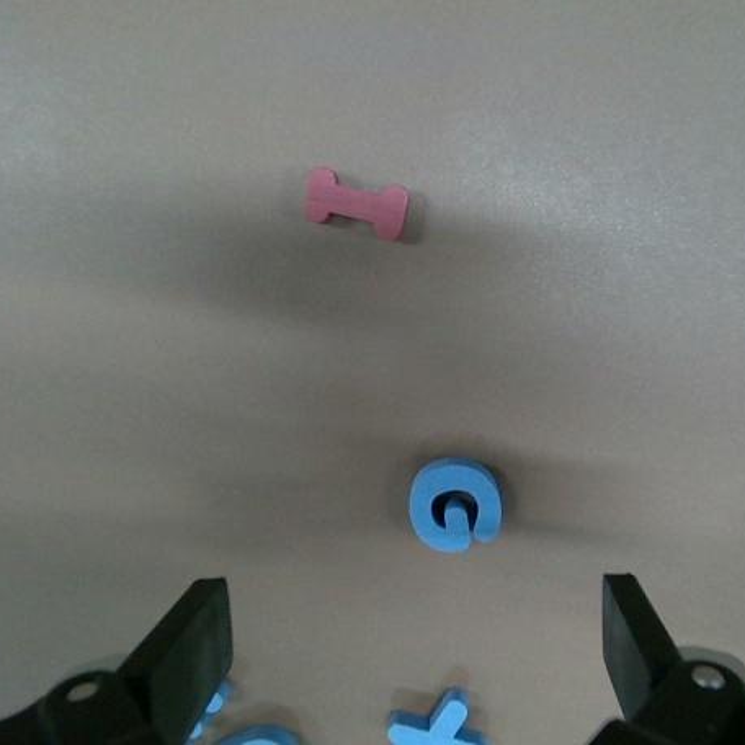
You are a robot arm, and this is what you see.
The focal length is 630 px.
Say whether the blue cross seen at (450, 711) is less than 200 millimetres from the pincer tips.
yes
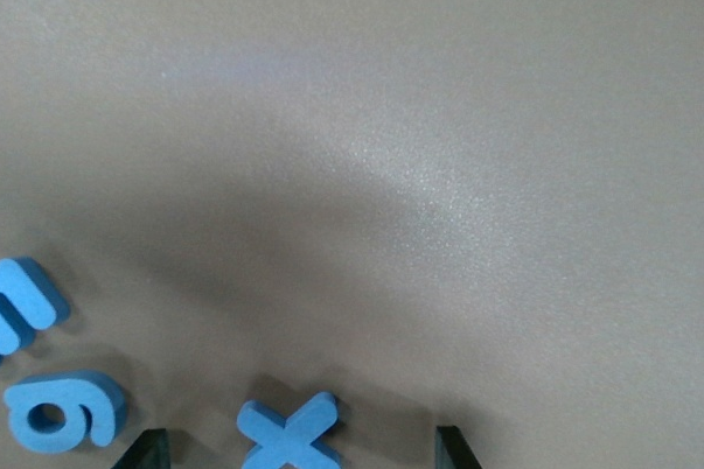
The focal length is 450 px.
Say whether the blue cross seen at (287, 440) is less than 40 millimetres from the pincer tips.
yes
